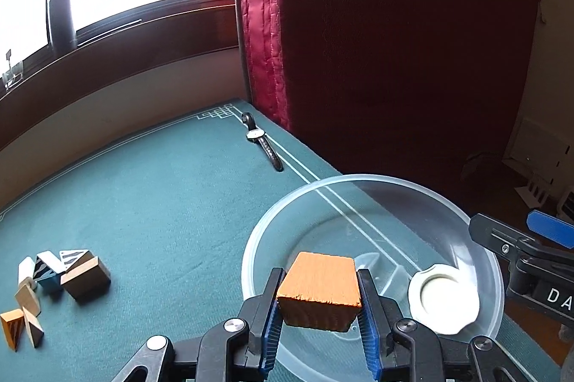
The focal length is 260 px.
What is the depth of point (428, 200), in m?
0.262
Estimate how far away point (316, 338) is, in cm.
18.3
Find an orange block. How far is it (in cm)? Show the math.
Location: (319, 294)
Edges: (279, 286), (360, 296)
Size in the image = √((360 - 279)² + (296 - 286)²) = 82 px
Actual size ≈ 3.1 cm
Distance = focal length × actual size / size in the image = 260 × 3.1 / 82 = 9.8 cm
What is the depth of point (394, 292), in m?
0.209
